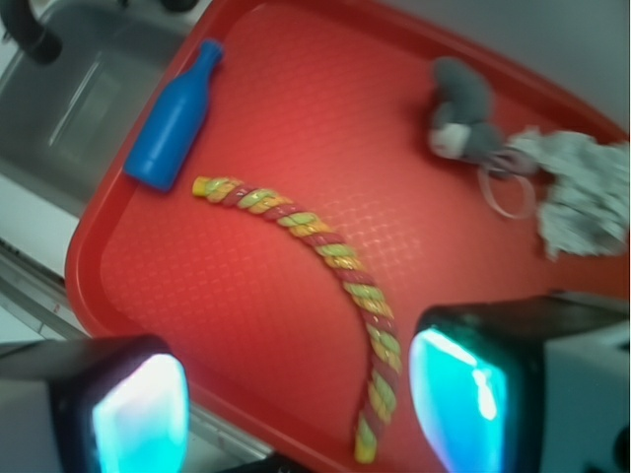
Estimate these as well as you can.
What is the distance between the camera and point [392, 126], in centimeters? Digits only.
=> 22.3
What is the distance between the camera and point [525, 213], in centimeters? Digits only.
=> 21.1
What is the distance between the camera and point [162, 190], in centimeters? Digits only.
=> 21.5
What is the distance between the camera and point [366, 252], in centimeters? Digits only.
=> 21.4
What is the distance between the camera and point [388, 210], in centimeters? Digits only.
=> 21.6
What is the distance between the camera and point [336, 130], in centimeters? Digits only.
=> 22.4
